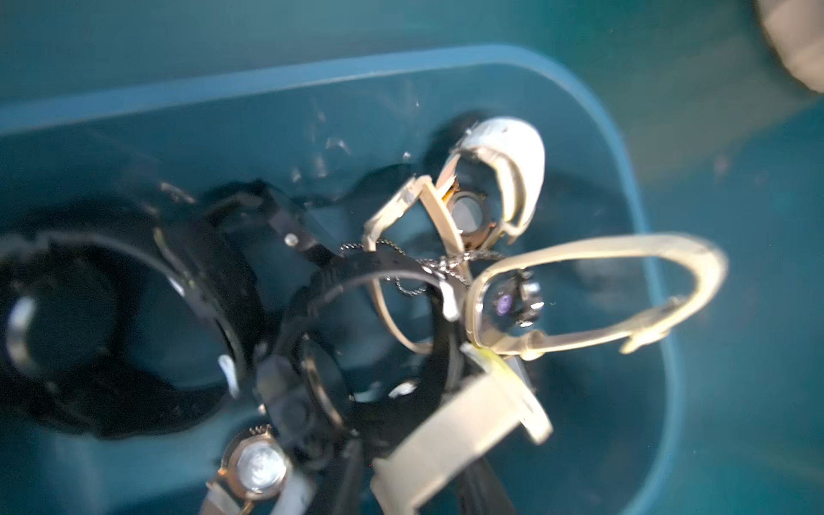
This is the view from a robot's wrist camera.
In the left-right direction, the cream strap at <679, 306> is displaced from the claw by 8.5 centimeters right.
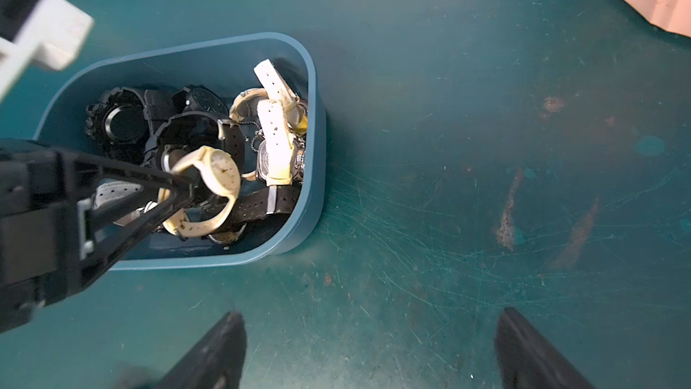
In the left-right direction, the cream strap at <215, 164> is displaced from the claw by 10.5 centimeters left.
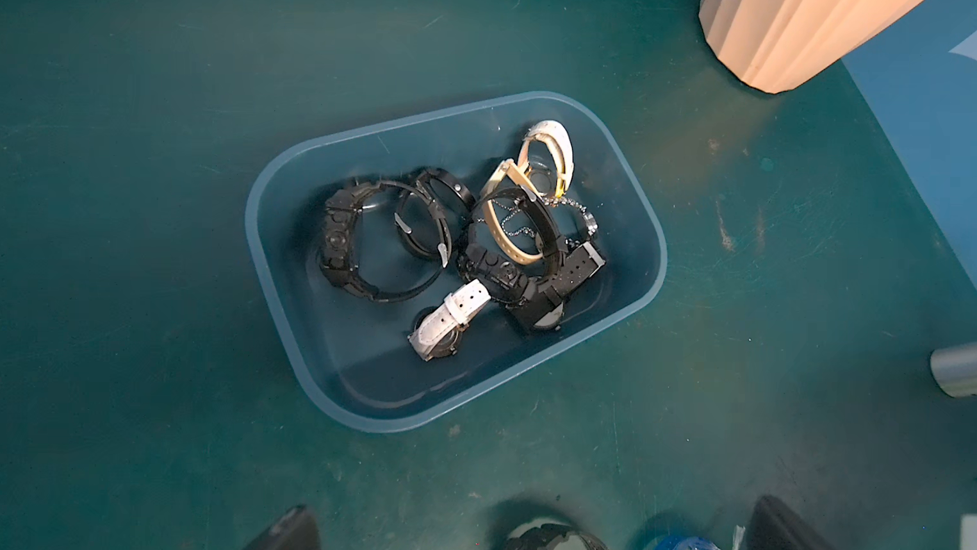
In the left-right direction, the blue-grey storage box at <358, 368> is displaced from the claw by 10.8 centimeters left.
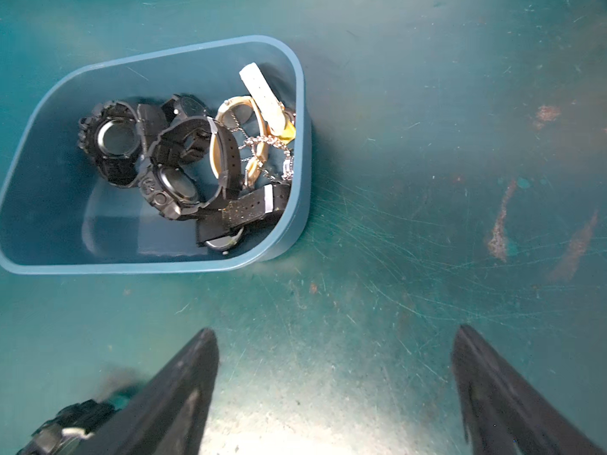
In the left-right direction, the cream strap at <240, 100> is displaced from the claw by 7.7 centimeters left.
